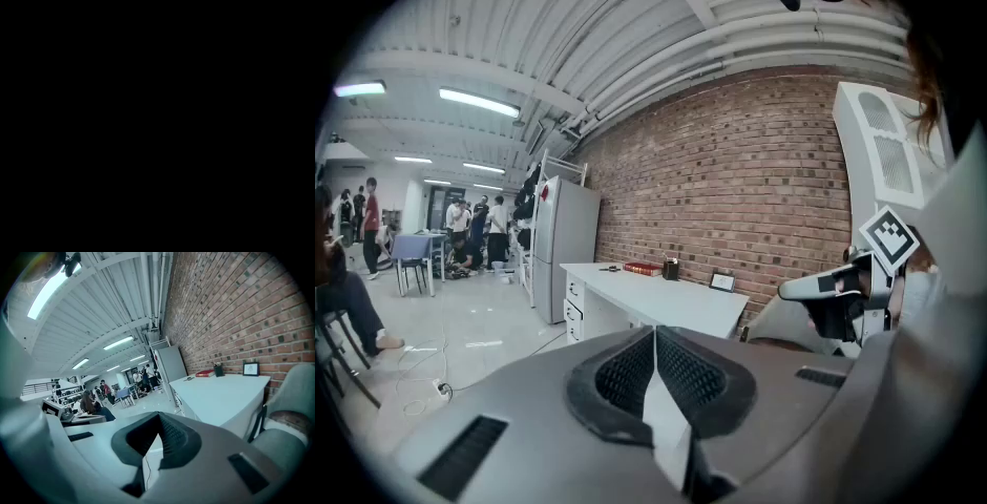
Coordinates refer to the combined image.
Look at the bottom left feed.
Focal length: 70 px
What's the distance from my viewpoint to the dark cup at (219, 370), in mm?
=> 667 mm
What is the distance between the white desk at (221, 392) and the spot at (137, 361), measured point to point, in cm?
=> 434.7 cm
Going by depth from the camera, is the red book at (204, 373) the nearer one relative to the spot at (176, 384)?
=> yes
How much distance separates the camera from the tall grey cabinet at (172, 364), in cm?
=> 172.0 cm
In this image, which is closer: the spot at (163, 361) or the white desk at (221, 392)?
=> the white desk at (221, 392)
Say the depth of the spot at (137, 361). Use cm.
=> 427.9 cm
